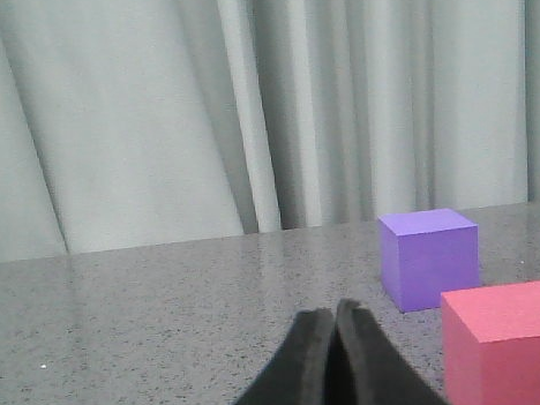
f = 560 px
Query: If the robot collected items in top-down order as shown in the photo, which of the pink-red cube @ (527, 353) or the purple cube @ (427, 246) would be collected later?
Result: the pink-red cube
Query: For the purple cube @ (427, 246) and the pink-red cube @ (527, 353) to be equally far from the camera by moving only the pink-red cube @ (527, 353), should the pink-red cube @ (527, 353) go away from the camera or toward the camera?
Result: away from the camera
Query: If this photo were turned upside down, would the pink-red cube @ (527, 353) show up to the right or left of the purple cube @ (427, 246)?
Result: left
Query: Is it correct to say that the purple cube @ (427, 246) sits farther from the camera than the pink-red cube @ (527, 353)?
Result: yes
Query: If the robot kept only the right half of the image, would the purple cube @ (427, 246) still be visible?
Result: yes
